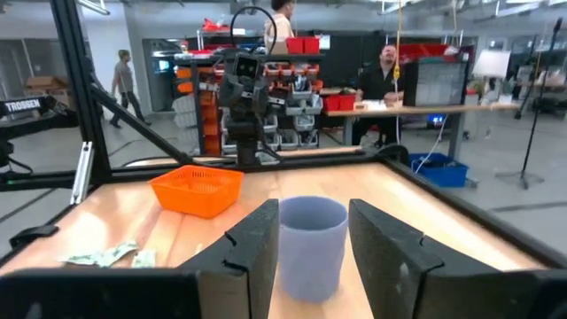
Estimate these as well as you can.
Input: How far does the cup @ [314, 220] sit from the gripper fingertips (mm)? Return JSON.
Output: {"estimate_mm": 259}
